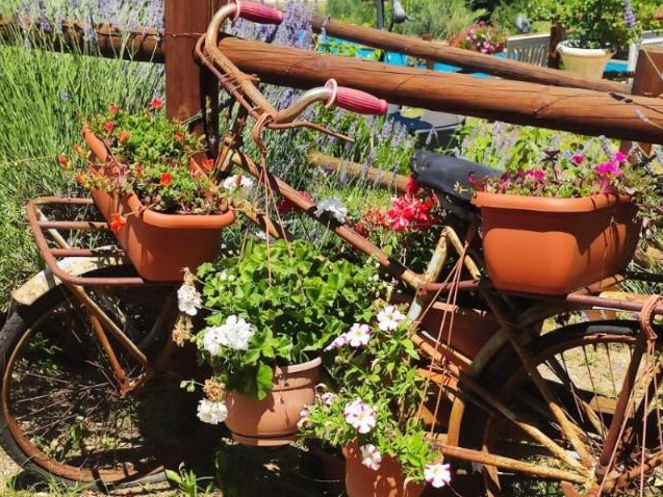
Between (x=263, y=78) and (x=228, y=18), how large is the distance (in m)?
0.21

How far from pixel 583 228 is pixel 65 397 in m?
2.04

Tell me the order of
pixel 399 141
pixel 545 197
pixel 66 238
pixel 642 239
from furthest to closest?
pixel 399 141 → pixel 66 238 → pixel 642 239 → pixel 545 197

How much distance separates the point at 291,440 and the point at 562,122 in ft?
3.67

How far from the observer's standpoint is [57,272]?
9.44 feet

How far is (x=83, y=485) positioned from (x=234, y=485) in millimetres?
492

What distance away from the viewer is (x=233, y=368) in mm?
2755

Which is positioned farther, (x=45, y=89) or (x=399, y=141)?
(x=399, y=141)

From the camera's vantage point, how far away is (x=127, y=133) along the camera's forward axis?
2.96m

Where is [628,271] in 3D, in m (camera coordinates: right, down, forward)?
(0.77, 0.06, 2.73)

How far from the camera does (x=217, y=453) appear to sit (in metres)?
3.39

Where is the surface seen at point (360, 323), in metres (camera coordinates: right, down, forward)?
(0.08, 0.20, 2.81)

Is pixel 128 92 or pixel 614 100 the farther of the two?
pixel 128 92

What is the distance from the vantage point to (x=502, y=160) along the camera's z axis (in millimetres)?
4999

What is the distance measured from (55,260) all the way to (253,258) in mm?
603

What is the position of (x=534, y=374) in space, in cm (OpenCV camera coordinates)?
(52, 32, 266)

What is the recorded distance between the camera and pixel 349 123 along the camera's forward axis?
4.60m

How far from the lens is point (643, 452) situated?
254 cm

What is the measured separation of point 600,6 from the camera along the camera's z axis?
55.0 feet

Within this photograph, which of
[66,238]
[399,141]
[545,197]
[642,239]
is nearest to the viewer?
[545,197]

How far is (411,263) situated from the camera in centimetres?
298

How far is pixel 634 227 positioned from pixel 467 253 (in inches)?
16.8
